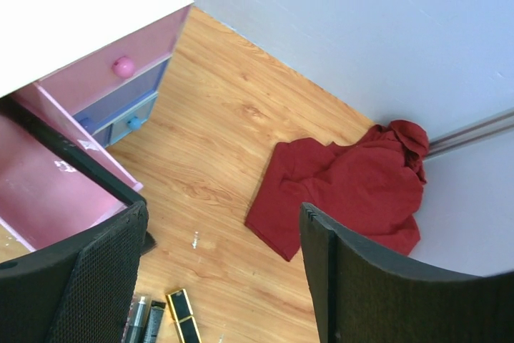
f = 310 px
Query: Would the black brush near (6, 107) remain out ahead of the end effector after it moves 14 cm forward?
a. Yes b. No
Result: b. No
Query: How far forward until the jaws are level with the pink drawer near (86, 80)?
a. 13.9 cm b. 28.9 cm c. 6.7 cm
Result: a. 13.9 cm
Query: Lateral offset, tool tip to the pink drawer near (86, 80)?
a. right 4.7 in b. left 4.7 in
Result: b. left 4.7 in
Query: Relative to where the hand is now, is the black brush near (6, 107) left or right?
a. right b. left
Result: b. left
